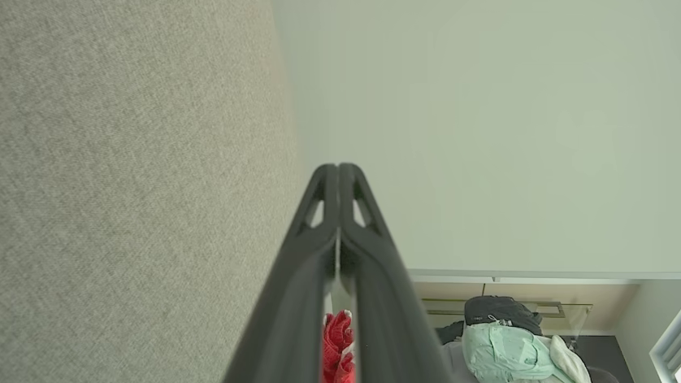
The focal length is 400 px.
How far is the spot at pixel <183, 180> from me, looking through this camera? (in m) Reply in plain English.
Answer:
The camera is 0.213 meters from the spot at pixel <183, 180>.
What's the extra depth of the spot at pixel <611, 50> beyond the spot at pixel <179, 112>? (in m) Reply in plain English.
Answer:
About 0.413 meters.
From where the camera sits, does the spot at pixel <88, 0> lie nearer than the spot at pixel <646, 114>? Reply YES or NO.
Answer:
YES.
